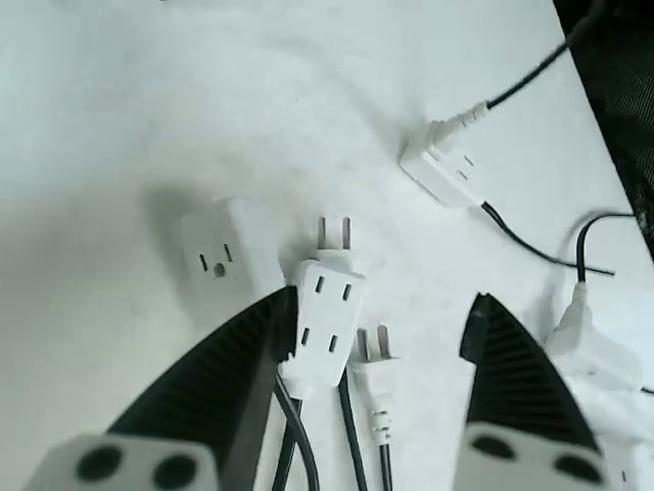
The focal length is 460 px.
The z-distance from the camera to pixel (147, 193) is 18.6 centimetres.
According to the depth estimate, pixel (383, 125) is 26.5 centimetres from the camera.
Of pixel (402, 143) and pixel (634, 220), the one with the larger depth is pixel (634, 220).
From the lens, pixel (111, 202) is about 17.8 centimetres away.
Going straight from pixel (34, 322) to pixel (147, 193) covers 6.1 centimetres.
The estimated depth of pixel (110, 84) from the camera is 18.8 centimetres.
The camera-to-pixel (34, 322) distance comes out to 15.6 centimetres.
